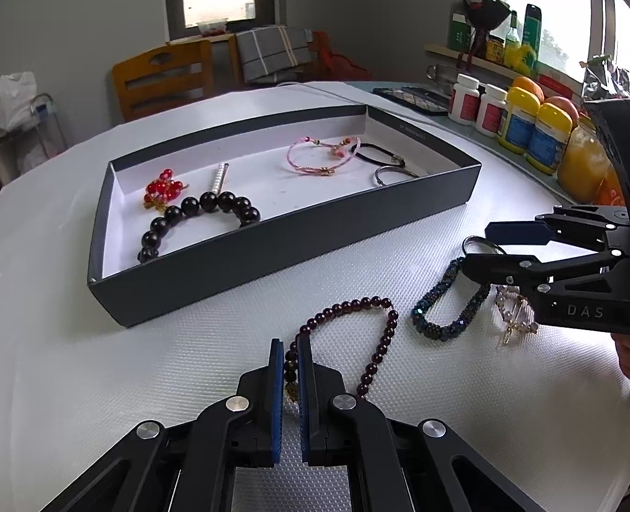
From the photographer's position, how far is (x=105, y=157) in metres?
0.32

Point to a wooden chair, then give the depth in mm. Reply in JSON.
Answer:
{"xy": [165, 79], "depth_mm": 889}

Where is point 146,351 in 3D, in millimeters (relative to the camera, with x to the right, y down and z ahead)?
(-89, 50, 129)

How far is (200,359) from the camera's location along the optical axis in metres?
0.13

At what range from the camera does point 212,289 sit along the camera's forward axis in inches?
6.03

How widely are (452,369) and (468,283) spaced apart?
0.07 meters

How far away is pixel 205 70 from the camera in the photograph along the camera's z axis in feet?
2.99

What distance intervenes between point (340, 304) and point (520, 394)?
4.69 inches

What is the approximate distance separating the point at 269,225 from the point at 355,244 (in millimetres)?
70

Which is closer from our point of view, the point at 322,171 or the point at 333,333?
the point at 333,333

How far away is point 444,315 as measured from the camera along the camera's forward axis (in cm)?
15.3

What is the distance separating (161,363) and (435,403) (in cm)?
13.8

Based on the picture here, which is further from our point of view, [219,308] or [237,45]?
[237,45]

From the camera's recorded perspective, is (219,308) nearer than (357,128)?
Yes

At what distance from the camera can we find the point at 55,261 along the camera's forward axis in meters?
0.17

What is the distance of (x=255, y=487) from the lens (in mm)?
88

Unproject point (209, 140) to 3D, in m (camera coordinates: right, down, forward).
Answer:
(-0.100, -0.115, 0.254)

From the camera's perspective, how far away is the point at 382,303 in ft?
0.51

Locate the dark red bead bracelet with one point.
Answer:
(379, 313)
